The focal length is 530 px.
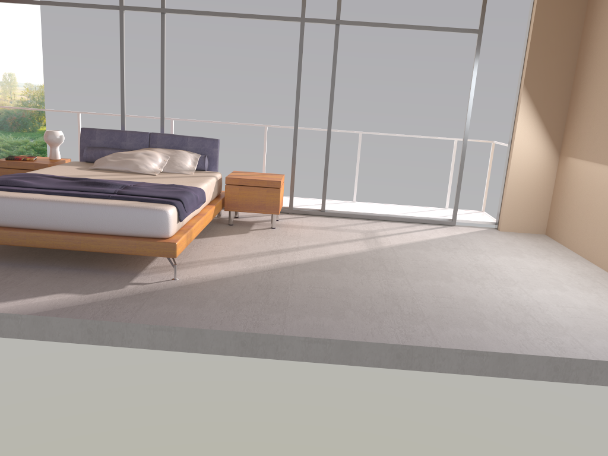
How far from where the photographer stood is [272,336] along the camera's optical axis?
11.0ft

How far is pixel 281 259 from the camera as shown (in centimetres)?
493

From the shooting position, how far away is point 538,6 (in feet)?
20.1

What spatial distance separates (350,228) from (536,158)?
249cm

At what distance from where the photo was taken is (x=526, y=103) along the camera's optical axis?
251 inches

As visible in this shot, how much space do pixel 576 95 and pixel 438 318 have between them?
3935 mm

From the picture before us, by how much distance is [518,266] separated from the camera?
17.2 feet

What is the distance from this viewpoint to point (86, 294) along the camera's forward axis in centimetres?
380

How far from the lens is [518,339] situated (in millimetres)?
3538

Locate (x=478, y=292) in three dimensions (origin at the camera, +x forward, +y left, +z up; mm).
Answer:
(4416, -1466, -540)

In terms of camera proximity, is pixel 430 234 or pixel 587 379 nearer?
pixel 587 379

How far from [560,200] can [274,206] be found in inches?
137

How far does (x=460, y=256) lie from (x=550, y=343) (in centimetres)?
201

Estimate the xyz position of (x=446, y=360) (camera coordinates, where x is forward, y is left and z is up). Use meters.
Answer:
(3.36, -0.91, -0.84)

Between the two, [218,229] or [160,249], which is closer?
[160,249]

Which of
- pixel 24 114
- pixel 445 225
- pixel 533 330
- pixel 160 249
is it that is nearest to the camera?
pixel 533 330

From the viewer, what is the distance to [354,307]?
3.90 meters

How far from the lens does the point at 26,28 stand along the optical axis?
2280cm

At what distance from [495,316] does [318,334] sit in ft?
4.66

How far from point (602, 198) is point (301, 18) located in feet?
12.9

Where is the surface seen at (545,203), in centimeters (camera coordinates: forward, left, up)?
(665, -305, 31)

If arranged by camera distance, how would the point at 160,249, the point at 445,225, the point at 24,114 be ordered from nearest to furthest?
the point at 160,249 → the point at 445,225 → the point at 24,114

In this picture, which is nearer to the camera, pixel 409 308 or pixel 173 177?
pixel 409 308
